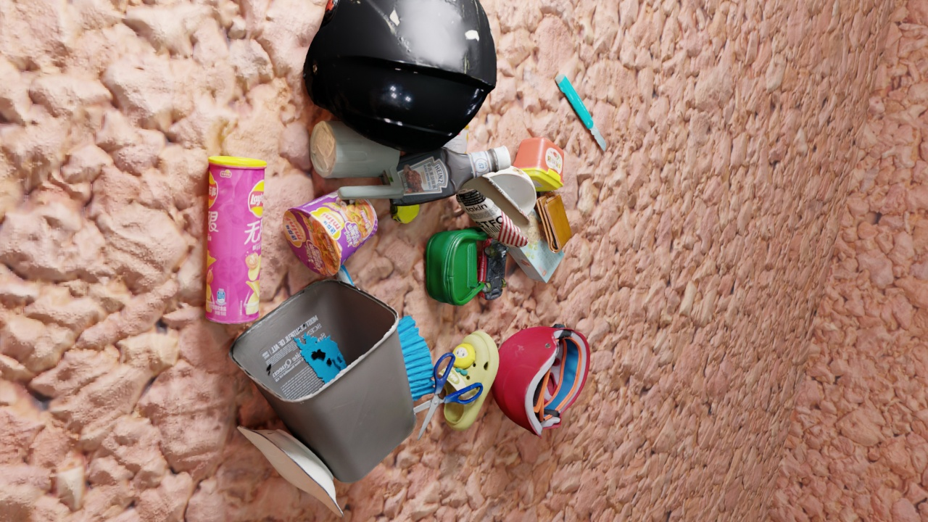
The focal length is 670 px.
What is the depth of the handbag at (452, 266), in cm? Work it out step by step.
Edges: (456, 230), (455, 305)
Physical span ≈ 13.1 cm
Apparent span = √((456 - 455)² + (305 - 230)²) = 75 px
Distance = focal length × physical span / apparent span = 670 × 13.1 / 75 = 117.0 cm
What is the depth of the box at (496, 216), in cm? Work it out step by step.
Edges: (466, 183), (526, 244)
Physical span ≈ 14.8 cm
Apparent span = √((526 - 466)² + (244 - 183)²) = 86 px
Distance = focal length × physical span / apparent span = 670 × 14.8 / 86 = 115.3 cm
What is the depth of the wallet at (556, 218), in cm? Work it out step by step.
Edges: (544, 193), (562, 248)
Physical span ≈ 11.2 cm
Apparent span = √((562 - 544)² + (248 - 193)²) = 58 px
Distance = focal length × physical span / apparent span = 670 × 11.2 / 58 = 129.4 cm
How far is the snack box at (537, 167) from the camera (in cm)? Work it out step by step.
Edges: (538, 137), (539, 192)
Physical span ≈ 10.2 cm
Apparent span = √((539 - 538)² + (192 - 137)²) = 55 px
Distance = focal length × physical span / apparent span = 670 × 10.2 / 55 = 124.3 cm
